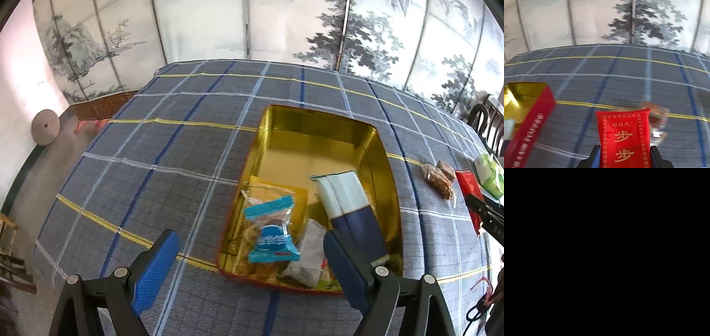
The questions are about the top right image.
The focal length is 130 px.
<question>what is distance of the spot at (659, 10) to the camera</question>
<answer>~77.2 cm</answer>
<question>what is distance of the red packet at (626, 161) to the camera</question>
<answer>~9.3 cm</answer>
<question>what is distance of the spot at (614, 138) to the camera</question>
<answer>~11.3 cm</answer>
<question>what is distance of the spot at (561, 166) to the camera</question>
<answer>~16.3 cm</answer>
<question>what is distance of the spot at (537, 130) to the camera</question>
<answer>~21.2 cm</answer>
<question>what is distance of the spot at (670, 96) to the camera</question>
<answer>~26.7 cm</answer>
